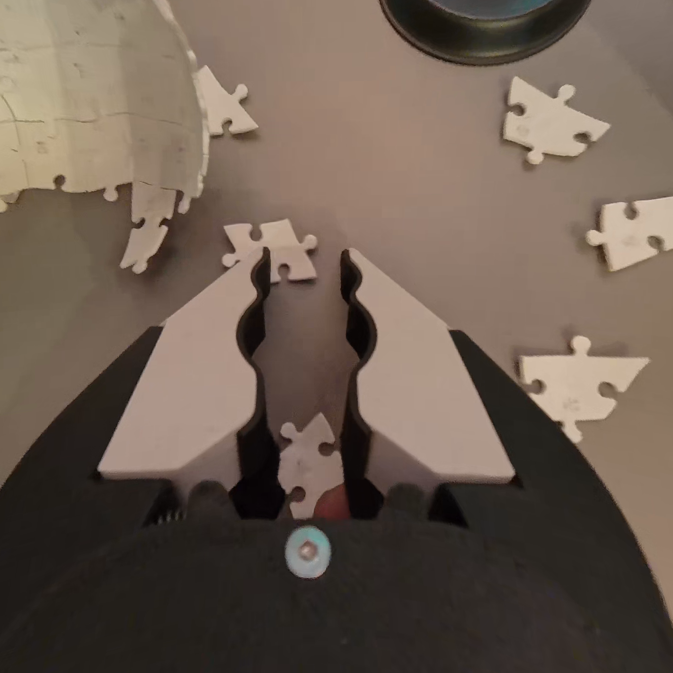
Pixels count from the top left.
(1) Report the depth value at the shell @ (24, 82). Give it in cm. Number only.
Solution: 13.2
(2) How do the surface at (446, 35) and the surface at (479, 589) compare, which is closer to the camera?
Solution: surface at (479, 589)
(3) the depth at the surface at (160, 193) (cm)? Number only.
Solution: 14.7
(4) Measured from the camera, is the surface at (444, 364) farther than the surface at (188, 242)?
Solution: no
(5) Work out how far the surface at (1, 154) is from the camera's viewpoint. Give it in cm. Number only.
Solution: 14.2
